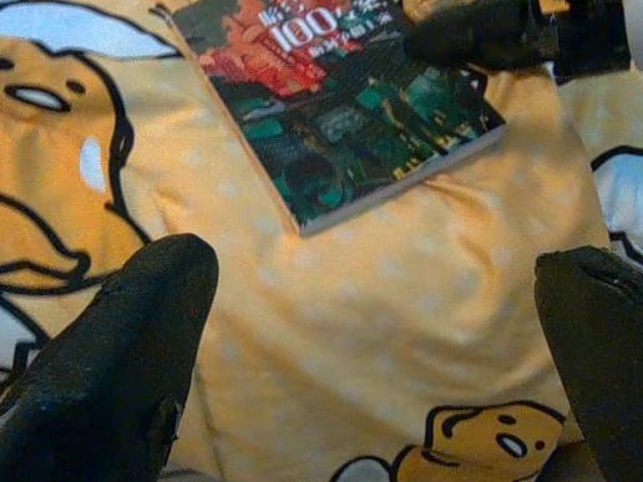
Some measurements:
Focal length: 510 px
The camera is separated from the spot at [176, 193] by 281 mm.
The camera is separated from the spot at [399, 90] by 307 mm.
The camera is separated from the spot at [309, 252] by 272 mm.
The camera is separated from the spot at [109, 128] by 289 mm.
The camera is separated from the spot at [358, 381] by 291 mm.
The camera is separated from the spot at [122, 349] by 65 mm.
